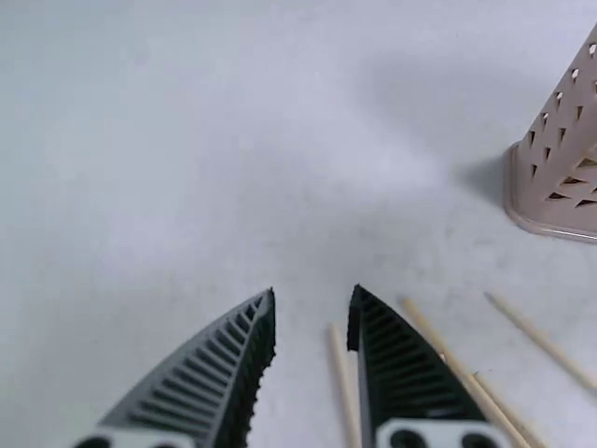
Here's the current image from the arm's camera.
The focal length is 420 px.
Depth to the point at (285, 147), please.
A) 8 inches
B) 12 inches
B
Depth to the point at (543, 249), please.
A) 5 inches
B) 2 inches
C) 10 inches
D) 1 inch
C
Depth to the point at (266, 77), please.
A) 13 inches
B) 26 inches
A
Depth to the point at (466, 371), please.
A) 9 inches
B) 12 inches
A
Depth to the point at (8, 177), please.
A) 17 inches
B) 11 inches
B
